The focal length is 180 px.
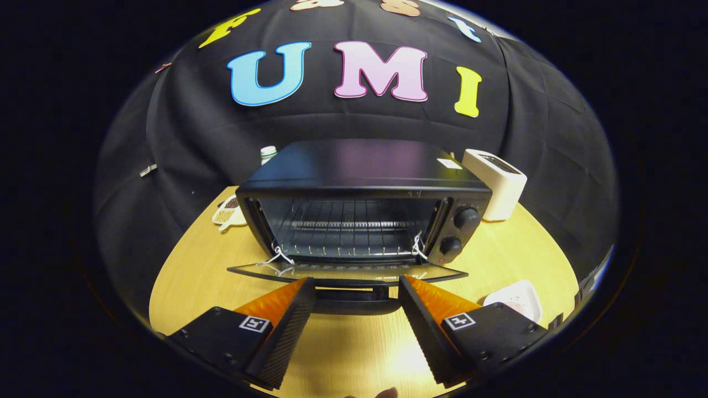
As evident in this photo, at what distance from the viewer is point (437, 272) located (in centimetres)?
29.0

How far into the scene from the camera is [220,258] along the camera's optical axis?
1.024 feet

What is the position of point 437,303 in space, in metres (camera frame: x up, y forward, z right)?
(-0.070, 0.090, 0.049)

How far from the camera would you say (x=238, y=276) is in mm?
281

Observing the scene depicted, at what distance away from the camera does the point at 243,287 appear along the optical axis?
26.2 centimetres

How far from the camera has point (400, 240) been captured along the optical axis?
0.312 meters

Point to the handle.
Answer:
[354, 301]

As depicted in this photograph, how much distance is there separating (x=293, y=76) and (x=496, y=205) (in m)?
0.800

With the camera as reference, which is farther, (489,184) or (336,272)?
(489,184)

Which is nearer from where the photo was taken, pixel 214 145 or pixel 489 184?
pixel 489 184

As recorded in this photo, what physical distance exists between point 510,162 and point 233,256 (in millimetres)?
1310

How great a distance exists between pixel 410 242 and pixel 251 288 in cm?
31.2

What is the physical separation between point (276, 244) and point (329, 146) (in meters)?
0.225

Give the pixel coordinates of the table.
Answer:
(193, 276)

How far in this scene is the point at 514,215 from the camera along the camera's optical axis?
16.03 inches

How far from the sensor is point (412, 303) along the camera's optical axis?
101 millimetres

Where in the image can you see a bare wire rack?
(348, 232)

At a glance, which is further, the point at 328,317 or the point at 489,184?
the point at 489,184

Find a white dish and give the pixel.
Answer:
(517, 298)

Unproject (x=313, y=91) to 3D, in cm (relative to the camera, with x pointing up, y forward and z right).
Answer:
(47.1, 51.0, -16.3)

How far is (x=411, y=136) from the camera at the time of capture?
67.1 cm
